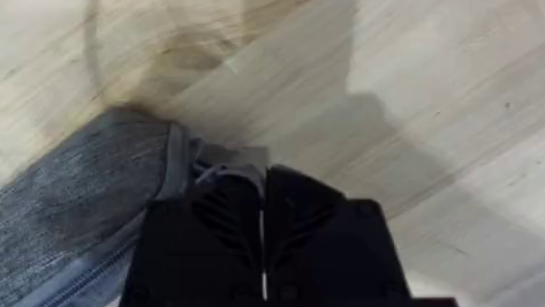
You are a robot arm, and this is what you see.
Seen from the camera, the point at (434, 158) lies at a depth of 25.3 cm.
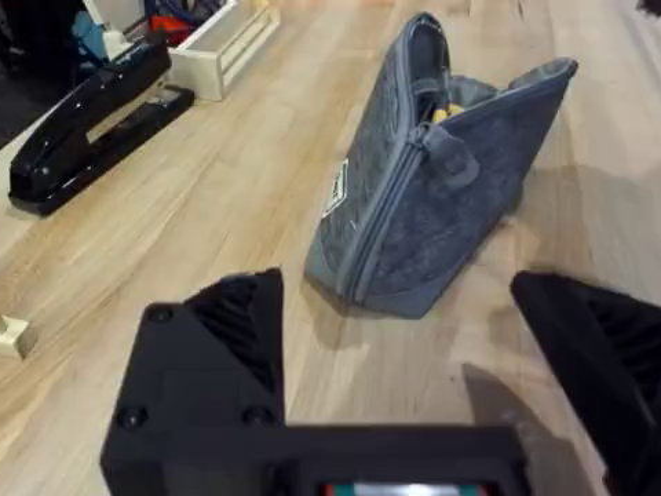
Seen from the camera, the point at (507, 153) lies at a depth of 30.7 cm.
